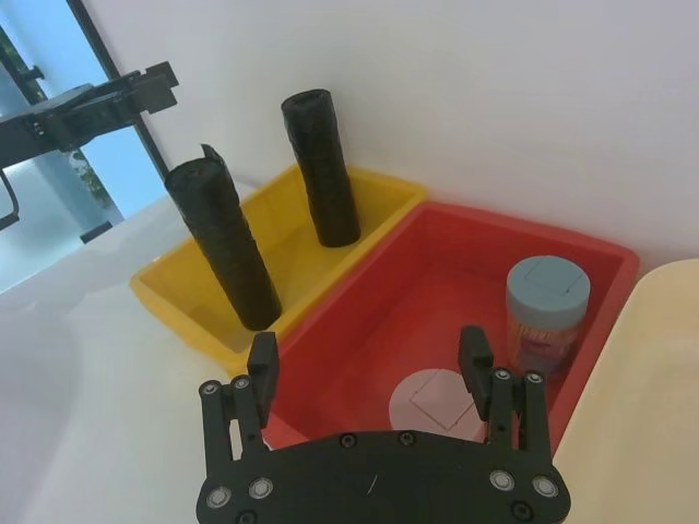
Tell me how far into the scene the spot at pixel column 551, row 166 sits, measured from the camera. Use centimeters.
32.1 centimeters
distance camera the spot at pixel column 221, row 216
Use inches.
12.6 inches
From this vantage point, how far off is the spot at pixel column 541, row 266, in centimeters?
27.7 centimeters
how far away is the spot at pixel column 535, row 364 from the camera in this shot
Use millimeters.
290 millimeters
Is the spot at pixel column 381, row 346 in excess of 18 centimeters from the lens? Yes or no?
Yes
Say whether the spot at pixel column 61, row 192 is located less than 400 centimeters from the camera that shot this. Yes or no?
Yes
